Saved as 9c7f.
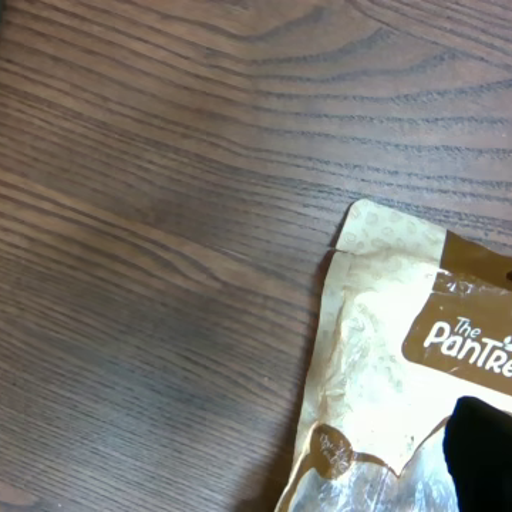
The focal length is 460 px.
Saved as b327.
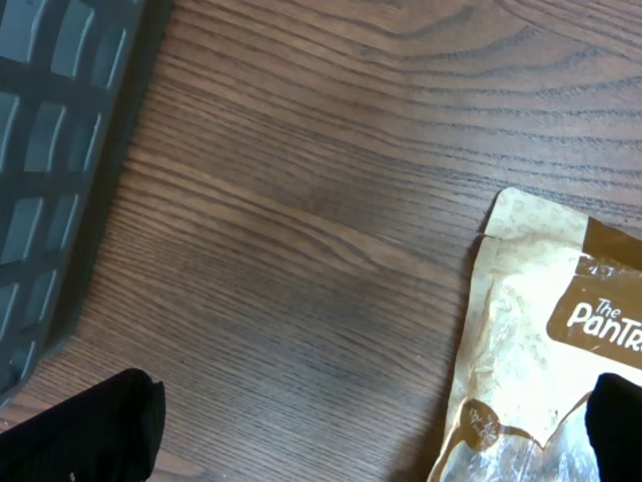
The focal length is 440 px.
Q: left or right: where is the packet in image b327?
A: right
